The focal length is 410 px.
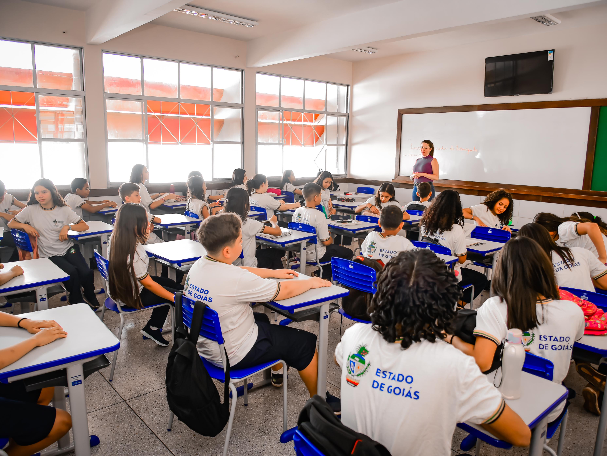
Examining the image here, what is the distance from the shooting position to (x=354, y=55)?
8524 mm

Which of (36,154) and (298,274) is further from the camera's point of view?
(36,154)

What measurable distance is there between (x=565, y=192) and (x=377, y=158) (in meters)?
3.75

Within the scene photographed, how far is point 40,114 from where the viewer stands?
227 inches

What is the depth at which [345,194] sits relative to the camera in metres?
7.67

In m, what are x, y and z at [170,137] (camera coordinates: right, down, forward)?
(-2.28, -1.53, 7.04)

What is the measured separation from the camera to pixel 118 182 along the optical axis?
654 cm

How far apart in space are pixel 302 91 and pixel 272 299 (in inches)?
293

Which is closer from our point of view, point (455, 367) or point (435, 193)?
point (455, 367)

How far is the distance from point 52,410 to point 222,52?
6826mm

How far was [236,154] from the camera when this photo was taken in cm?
786

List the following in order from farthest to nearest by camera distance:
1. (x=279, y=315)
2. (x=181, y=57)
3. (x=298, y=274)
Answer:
(x=181, y=57) > (x=279, y=315) > (x=298, y=274)

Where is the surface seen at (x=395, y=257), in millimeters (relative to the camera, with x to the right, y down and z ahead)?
(282, 90, 1258)

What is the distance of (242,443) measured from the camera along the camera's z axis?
2121mm

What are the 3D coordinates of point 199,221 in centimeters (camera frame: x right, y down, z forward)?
(-118, -7, 467)

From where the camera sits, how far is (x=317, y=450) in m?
1.02

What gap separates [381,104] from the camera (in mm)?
8863

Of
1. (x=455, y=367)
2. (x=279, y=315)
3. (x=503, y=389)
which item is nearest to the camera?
(x=455, y=367)

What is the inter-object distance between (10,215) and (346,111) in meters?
6.99

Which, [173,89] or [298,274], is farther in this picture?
[173,89]

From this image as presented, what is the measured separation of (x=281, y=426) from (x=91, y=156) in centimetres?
538

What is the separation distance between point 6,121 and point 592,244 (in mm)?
6752

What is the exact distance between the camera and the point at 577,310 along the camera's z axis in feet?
5.58
